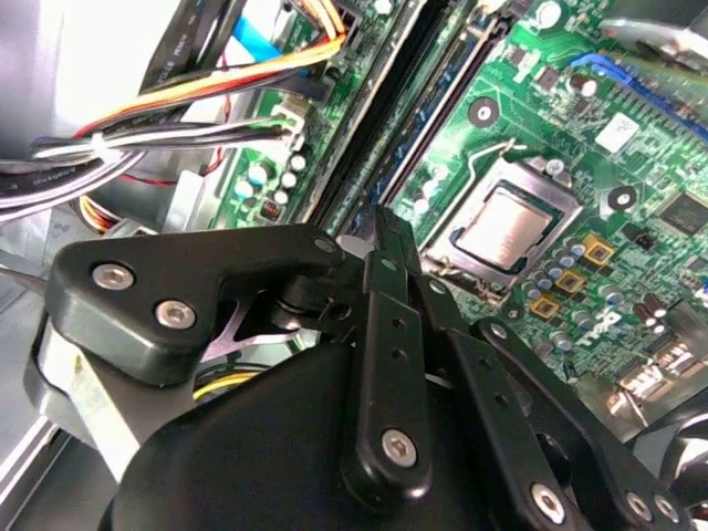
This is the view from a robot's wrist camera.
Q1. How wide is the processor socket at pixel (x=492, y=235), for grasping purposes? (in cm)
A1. 6.0 centimeters

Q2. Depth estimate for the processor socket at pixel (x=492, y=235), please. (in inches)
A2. 7.8 inches

